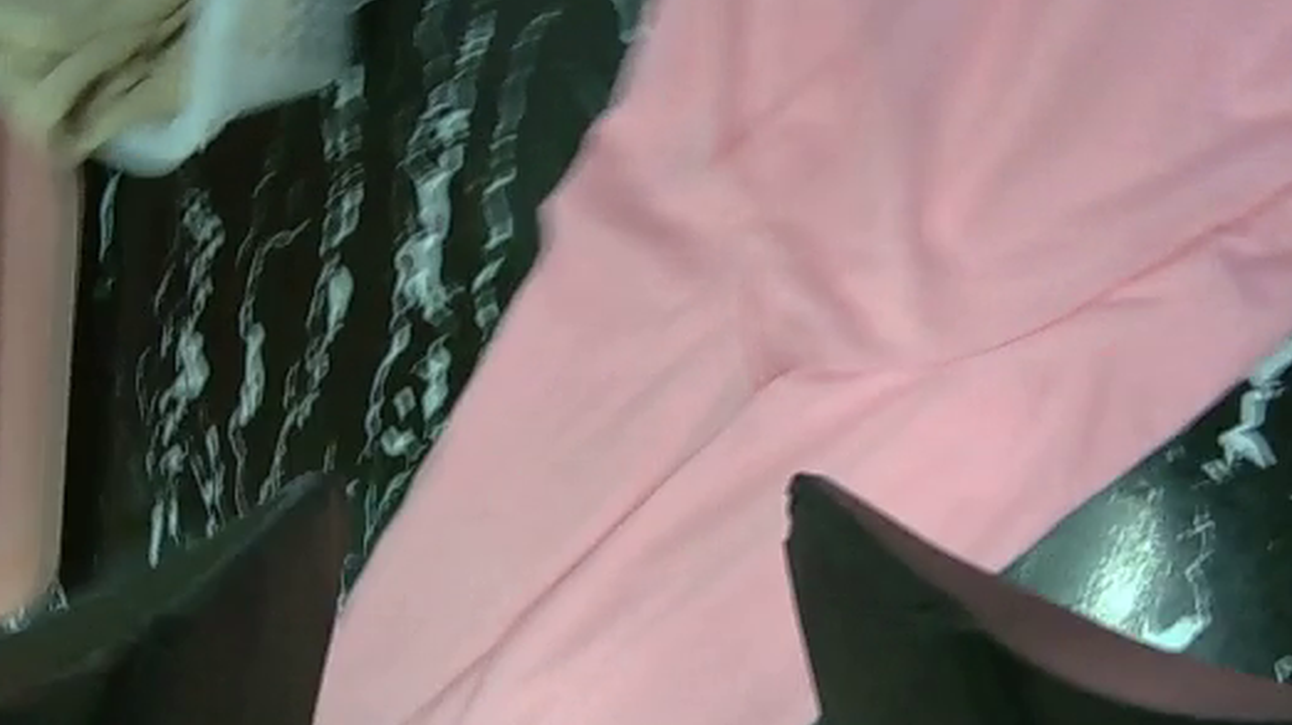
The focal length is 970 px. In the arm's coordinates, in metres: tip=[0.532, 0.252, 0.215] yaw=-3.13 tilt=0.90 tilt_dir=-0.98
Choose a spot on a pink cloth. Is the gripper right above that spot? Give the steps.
Pink cloth: pixel (966, 171)
Spot straight below the gripper: (934, 342)
Gap right in the image ≈ 0.008 m
Gap up in the image ≈ 0.056 m
Image right, in the arm's axes = (cos(yaw), sin(yaw)) = (cos(-3.13), sin(-3.13)) = (-1.000, -0.012)
Image up, in the arm's axes = (-sin(yaw), cos(yaw)) = (0.012, -1.000)
Move = gap right × image right + gap up × image up = 0.008 × (-1.000, -0.012) + 0.056 × (0.012, -1.000) = (-0.007, -0.056) m
Goal = tip + move = (0.532, 0.252) + (-0.007, -0.056) = (0.525, 0.196) m
Distance to move = √((-0.007)² + (-0.056)²) = 0.056 m
Lined up (within 0.02 m)? 0.056 ≥ 0.02, so no
